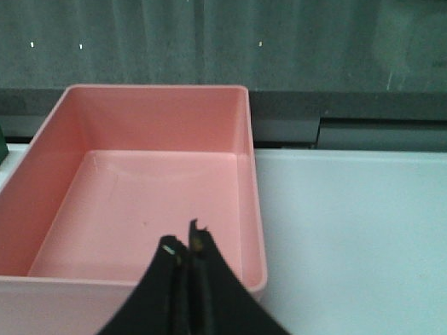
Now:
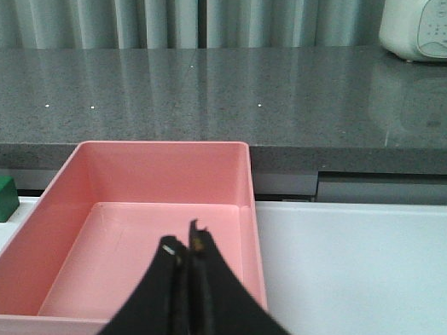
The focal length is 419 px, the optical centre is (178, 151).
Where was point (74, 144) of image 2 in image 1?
[62, 88]
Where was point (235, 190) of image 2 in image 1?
[234, 138]
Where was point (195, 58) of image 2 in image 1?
out of view
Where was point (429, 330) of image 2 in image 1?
[427, 281]
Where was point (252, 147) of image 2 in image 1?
[251, 92]
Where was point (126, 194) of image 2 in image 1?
[119, 142]
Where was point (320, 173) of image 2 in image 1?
[322, 119]
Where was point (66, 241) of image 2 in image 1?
[58, 192]
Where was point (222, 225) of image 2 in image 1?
[219, 175]
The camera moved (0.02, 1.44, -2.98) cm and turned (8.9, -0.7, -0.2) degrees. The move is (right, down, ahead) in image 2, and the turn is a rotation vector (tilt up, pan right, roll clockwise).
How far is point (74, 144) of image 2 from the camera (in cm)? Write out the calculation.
Same point in image 1: (62, 88)
Lens distortion: small
With the camera's turn undone = (62, 88) rotated by (-8.9, 0.7, 0.2) degrees = (69, 153)
Shift in y = 153 - 144 = 9 px, too small to triangulate
Estimated depth ~ 62.1 cm
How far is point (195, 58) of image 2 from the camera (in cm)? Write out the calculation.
Same point in image 1: out of view, so can't triangulate
Estimated depth ~ 107.8 cm
